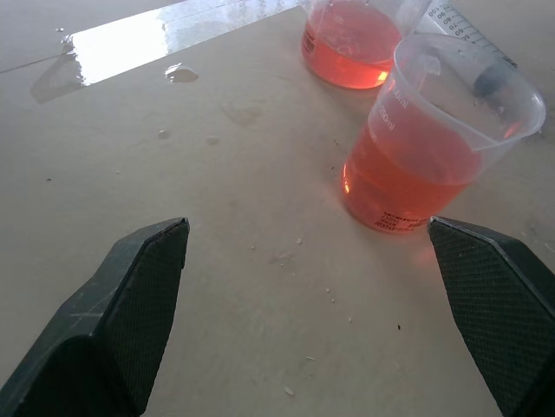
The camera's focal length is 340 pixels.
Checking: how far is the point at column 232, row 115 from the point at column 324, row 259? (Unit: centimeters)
11.3

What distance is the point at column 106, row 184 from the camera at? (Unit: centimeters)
18.3

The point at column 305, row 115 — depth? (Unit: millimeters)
242

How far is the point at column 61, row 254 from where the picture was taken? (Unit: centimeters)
15.8

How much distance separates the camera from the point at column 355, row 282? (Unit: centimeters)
18.0

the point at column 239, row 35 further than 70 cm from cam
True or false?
False.

